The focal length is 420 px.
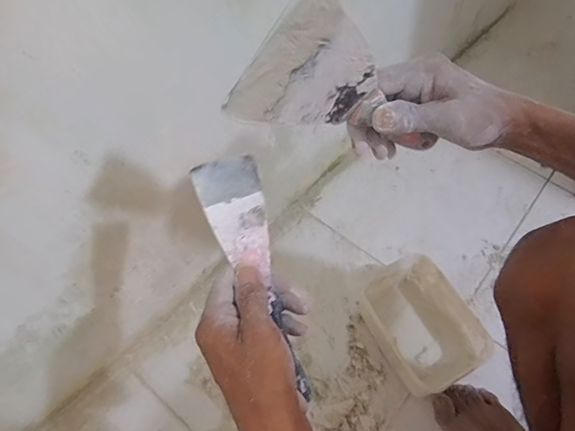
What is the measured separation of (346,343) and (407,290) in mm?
144

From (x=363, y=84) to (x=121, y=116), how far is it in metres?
0.253

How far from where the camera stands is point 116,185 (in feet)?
1.550

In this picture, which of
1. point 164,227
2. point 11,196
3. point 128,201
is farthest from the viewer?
point 164,227

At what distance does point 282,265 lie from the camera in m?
0.741

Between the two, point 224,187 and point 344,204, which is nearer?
point 224,187

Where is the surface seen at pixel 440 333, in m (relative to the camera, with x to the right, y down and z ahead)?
(0.252, 0.194, 0.656)

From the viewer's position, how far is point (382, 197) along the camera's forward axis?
0.820 metres

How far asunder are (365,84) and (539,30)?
1132 millimetres

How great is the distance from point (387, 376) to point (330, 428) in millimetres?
115

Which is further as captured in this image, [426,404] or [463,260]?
[463,260]

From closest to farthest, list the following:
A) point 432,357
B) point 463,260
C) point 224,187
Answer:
point 224,187 < point 432,357 < point 463,260

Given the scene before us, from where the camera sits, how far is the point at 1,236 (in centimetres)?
40.9

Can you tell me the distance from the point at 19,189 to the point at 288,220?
0.478 metres

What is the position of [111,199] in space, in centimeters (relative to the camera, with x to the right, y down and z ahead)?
(-18.7, -1.7, 47.8)

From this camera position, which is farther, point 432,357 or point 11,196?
point 432,357

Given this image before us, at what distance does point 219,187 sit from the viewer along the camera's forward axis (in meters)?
0.331

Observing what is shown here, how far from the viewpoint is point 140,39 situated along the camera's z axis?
395mm

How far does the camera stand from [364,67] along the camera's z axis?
282mm

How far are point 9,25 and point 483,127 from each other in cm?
34.9

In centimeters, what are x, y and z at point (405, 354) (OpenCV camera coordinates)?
(18.8, 21.9, 63.7)

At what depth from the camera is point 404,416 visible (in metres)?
0.599

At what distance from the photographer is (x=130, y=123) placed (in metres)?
0.443
